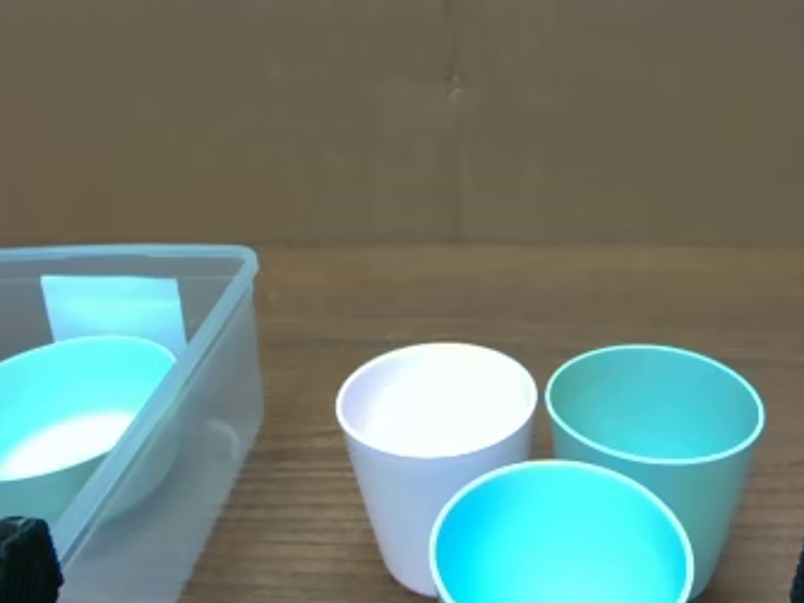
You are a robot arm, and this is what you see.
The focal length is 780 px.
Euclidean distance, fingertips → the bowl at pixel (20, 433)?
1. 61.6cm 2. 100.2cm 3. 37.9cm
3.

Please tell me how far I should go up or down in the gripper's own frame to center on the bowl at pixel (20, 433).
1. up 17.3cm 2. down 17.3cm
2.

